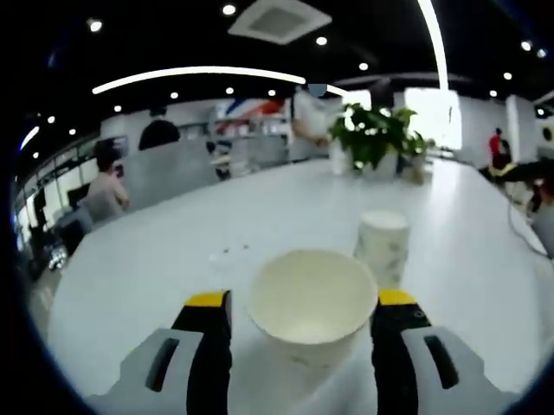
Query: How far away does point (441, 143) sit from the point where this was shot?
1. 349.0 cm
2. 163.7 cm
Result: 1. 349.0 cm
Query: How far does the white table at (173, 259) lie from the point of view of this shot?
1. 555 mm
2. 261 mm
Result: 2. 261 mm
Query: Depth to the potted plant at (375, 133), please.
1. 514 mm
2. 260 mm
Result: 1. 514 mm
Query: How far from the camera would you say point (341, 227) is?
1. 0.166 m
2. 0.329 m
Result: 2. 0.329 m
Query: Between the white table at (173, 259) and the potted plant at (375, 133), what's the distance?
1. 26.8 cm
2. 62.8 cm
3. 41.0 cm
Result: 2. 62.8 cm
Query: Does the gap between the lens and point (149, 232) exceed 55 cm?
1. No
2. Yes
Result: 1. No
